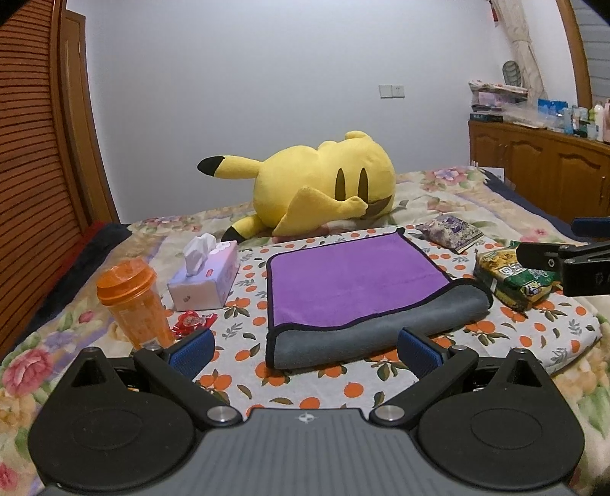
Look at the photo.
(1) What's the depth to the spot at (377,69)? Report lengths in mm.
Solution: 1472 millimeters
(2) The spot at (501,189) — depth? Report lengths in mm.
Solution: 879 millimeters
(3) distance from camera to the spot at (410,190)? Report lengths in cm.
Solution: 95 centimeters
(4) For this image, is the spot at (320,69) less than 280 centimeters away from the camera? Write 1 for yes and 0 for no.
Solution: 1
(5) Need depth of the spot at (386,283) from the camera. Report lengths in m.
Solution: 0.45 meters
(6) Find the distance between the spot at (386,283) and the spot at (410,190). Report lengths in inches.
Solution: 25 inches
